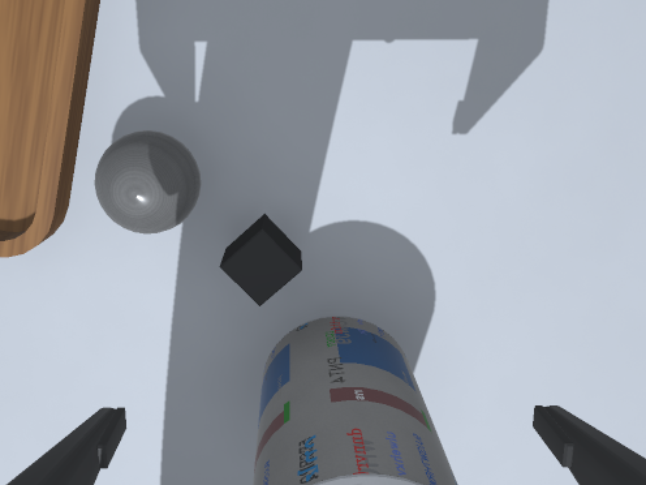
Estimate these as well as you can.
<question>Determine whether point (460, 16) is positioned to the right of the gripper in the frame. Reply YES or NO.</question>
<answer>YES</answer>
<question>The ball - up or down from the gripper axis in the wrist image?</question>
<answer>up</answer>
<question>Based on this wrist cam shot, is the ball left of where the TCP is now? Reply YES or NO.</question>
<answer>YES</answer>
